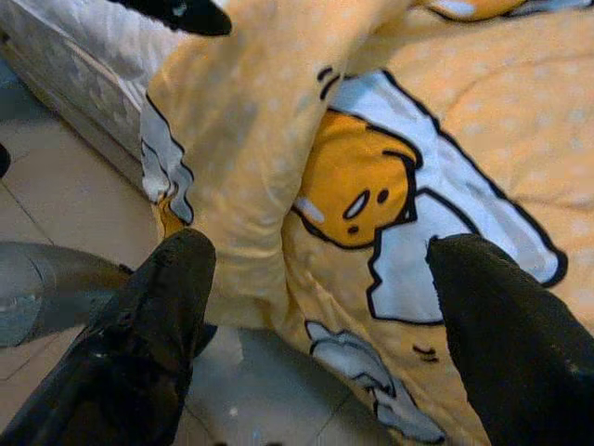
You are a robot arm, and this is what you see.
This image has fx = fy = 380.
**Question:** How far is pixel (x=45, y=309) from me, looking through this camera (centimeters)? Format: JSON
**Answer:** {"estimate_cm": 36.1}

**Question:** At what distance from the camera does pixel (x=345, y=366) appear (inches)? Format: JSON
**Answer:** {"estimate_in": 17.1}

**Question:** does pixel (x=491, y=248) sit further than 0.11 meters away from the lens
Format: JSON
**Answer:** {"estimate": false}

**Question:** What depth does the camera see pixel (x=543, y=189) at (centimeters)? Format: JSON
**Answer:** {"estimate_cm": 27.3}

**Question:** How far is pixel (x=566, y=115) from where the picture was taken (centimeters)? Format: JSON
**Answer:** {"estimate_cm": 29.9}

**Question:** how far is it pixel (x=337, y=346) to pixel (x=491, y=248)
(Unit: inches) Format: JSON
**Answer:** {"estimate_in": 14.2}

